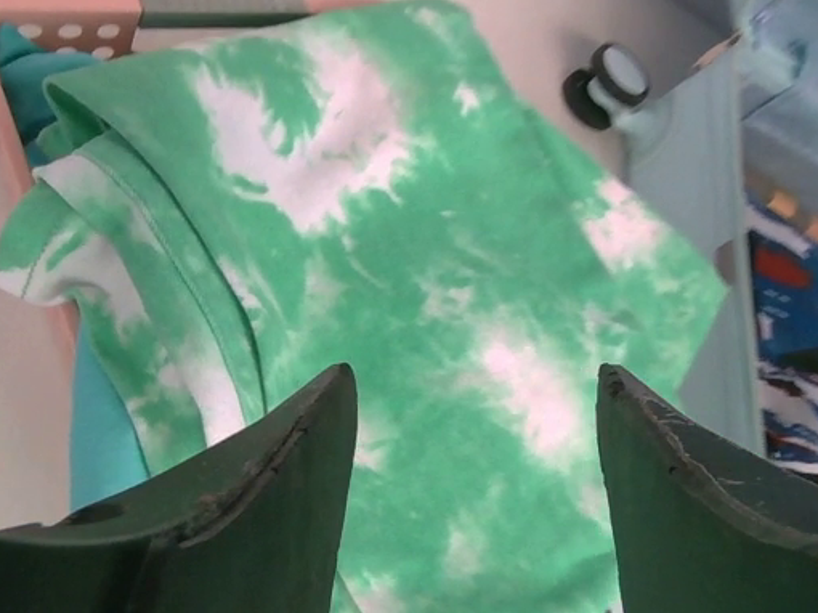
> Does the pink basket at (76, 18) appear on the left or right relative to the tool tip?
Left
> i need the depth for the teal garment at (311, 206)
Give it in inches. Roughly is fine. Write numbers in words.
Eleven inches
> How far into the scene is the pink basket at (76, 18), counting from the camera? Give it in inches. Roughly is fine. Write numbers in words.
Eleven inches
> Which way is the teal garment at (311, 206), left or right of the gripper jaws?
Left
